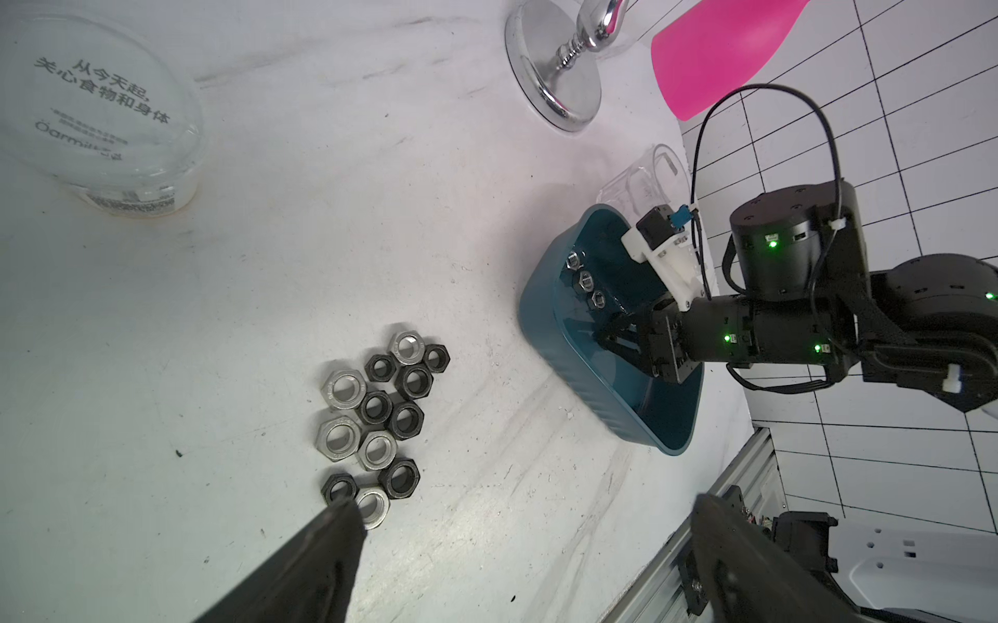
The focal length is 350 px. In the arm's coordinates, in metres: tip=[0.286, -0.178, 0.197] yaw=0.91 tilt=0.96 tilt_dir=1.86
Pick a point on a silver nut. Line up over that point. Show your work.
Silver nut: at (338, 442)
Spot straight below the gripper: (345, 456)
Error right in the image ≈ -0.003 m
Error up in the image ≈ 0.008 m
Image right, in the arm's axes = (cos(yaw), sin(yaw)) = (cos(0.91), sin(0.91)) = (0.614, 0.790)
Image up, in the arm's axes = (-sin(yaw), cos(yaw)) = (-0.790, 0.614)
Move = error right * image right + error up * image up = -0.003 * (0.614, 0.790) + 0.008 * (-0.790, 0.614) = (-0.008, 0.003) m
Goal = tip + move = (0.286, -0.178) + (-0.008, 0.003) = (0.278, -0.175) m
Length of the move = sqrt((-0.008)^2 + 0.003^2) = 0.009 m
Lined up already (within 0.02 m)? 0.009 < 0.02, so yes
